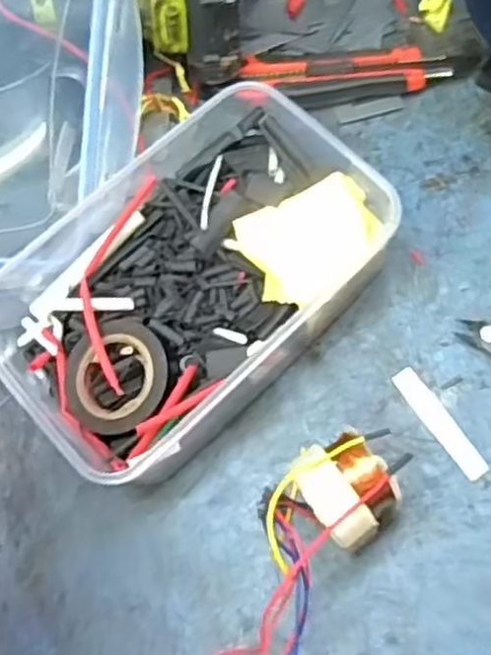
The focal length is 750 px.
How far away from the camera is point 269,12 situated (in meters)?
0.53

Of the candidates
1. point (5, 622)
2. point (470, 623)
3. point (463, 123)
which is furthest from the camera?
point (463, 123)

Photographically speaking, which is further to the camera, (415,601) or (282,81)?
(282,81)

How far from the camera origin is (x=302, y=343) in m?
0.43

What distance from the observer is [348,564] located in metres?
0.39

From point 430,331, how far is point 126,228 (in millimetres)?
179

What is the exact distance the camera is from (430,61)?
0.46 metres

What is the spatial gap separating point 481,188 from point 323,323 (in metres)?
0.13

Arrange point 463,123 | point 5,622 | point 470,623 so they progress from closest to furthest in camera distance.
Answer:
point 470,623, point 5,622, point 463,123

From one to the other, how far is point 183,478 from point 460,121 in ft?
0.90

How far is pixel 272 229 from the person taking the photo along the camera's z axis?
0.40 meters

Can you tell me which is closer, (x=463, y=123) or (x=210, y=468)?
(x=210, y=468)

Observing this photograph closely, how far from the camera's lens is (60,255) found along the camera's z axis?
1.459 ft

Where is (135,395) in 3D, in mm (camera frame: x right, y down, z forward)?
(-53, 31, 393)

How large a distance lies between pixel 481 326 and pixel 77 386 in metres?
0.22

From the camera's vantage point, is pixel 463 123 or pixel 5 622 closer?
pixel 5 622

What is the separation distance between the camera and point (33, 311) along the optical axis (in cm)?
42.9

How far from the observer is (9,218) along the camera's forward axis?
1.569 feet

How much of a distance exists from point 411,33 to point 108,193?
23.6cm

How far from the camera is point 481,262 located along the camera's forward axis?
0.43 metres

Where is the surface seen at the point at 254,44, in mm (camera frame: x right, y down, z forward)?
(6, -195, 500)

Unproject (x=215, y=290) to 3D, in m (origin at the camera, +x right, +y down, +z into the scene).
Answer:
(-0.016, -0.022, 0.418)

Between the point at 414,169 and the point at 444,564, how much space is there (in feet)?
0.75
